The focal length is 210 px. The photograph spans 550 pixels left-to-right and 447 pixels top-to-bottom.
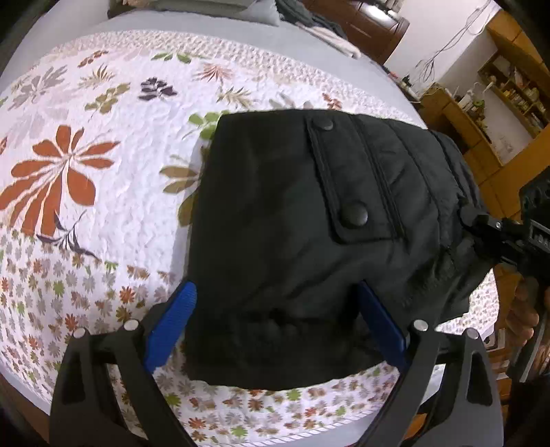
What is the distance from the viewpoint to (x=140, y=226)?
0.153 m

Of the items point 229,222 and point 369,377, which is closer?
point 229,222

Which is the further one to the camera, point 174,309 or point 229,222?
point 229,222

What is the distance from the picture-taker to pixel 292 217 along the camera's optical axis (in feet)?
0.430

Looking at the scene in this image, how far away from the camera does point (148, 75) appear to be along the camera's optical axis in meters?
0.247

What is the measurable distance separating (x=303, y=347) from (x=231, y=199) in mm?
105

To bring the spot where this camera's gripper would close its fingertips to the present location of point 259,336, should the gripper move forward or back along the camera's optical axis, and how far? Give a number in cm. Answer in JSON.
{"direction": "back", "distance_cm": 2.3}

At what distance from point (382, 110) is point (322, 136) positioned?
22.46 inches

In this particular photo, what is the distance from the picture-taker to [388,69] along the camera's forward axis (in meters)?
1.303

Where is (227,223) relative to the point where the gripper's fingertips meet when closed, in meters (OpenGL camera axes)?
(-0.032, 0.037, -0.005)

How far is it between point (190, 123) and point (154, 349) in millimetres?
255

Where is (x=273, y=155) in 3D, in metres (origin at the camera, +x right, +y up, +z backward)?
(-0.002, 0.054, -0.154)

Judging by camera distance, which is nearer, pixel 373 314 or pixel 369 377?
pixel 373 314

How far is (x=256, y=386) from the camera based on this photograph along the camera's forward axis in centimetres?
9.9

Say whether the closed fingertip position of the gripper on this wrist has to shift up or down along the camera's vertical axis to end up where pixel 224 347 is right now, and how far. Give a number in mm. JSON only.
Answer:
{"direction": "down", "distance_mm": 34}

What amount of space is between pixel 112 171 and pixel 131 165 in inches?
0.86

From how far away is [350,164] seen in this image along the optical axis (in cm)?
15.1

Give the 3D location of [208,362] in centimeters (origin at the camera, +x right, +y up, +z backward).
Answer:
(-4.0, -8.1, -10.3)

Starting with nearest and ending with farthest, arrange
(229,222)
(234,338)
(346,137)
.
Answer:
(234,338) → (229,222) → (346,137)

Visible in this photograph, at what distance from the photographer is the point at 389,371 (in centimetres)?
18.0

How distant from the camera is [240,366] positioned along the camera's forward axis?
3.98 inches

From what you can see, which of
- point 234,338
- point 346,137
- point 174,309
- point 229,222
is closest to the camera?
point 174,309

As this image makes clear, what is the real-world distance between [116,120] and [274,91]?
0.304 metres

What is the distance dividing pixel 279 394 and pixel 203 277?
0.119m

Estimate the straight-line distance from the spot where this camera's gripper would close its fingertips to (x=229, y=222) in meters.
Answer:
0.048

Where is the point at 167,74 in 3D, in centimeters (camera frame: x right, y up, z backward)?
(-19.4, 27.1, -26.7)

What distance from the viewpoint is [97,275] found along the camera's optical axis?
12.0cm
